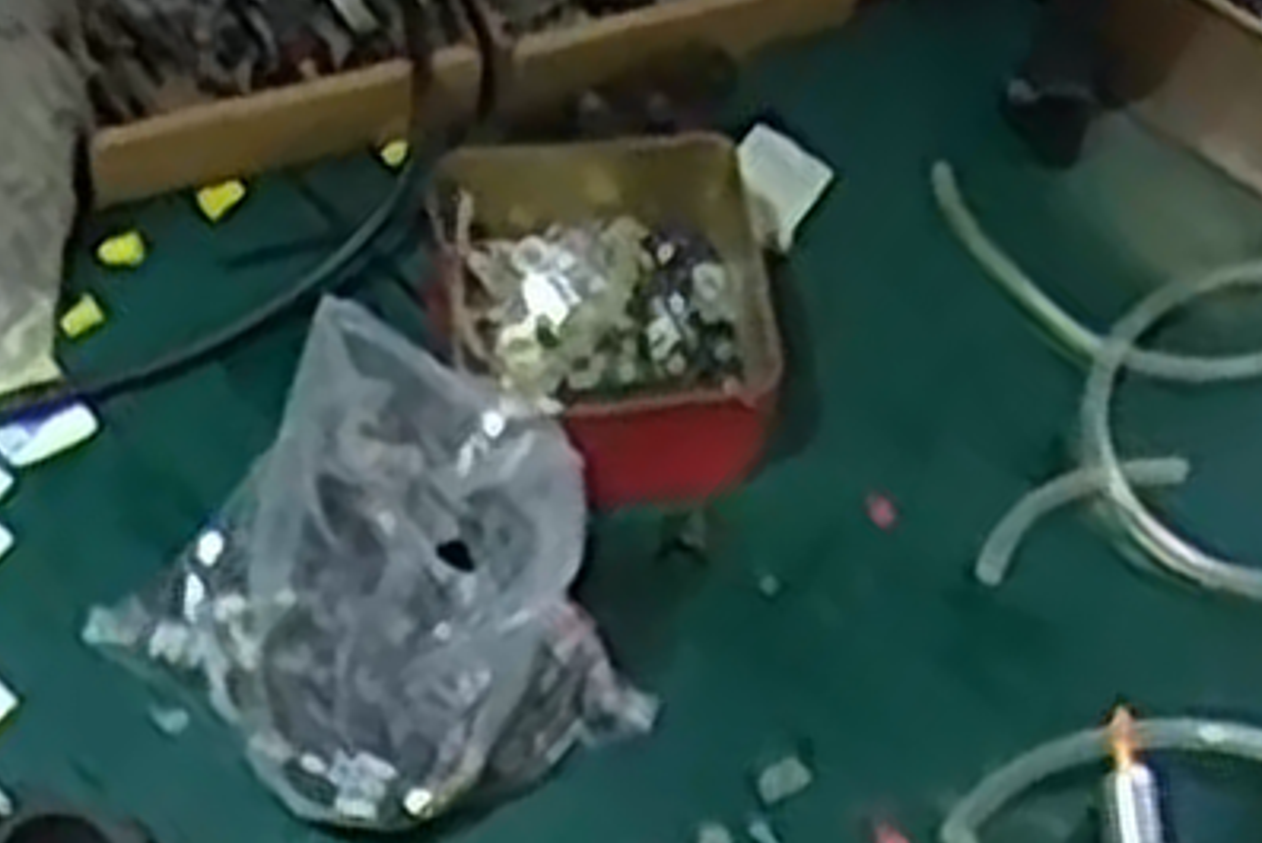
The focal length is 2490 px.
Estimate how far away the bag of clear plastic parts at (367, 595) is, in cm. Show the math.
Endpoints: (271, 441), (652, 727)
Physical span ≈ 13.3 cm
Span in pixels = √((652 - 271)² + (727 - 441)²) = 476 px
Distance from the camera = focal length × physical span / span in pixels = 2490 × 13.3 / 476 = 69.6 cm
